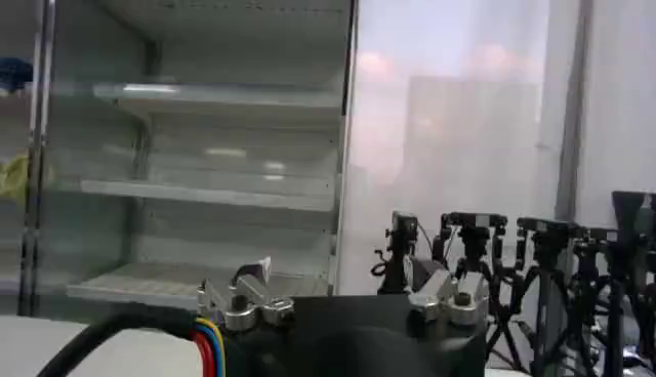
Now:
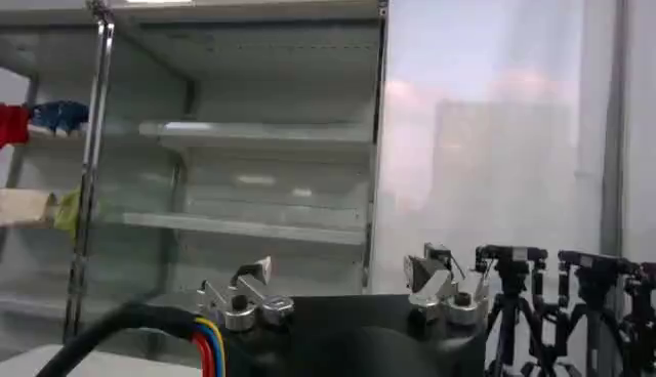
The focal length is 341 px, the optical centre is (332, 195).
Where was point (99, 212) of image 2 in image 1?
[52, 180]
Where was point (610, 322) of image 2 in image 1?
[559, 281]
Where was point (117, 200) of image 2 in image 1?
[72, 167]
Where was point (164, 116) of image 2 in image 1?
[121, 77]
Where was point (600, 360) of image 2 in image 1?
[548, 315]
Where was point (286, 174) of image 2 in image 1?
[255, 142]
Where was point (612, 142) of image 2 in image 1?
[571, 116]
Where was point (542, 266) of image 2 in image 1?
[502, 232]
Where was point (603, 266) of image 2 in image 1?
[556, 232]
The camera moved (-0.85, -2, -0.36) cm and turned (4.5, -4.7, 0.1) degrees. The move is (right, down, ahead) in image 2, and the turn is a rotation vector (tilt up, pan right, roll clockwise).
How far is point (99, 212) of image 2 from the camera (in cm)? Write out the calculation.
Match in image 1: (52, 180)
Lens distortion: small
With the camera's turn undone = (52, 180) rotated by (-4.5, 4.7, -0.1) degrees = (96, 207)
Parallax in y = 207 - 212 = -5 px, too small to triangulate
Depth ≈ 117.2 cm
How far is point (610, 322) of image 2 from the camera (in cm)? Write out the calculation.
Match in image 1: (559, 281)
Lens distortion: small
With the camera's turn undone = (559, 281) rotated by (-4.5, 4.7, -0.1) degrees = (608, 316)
Parallax in y = 316 - 322 = -6 px, too small to triangulate
Depth ≈ 110.9 cm
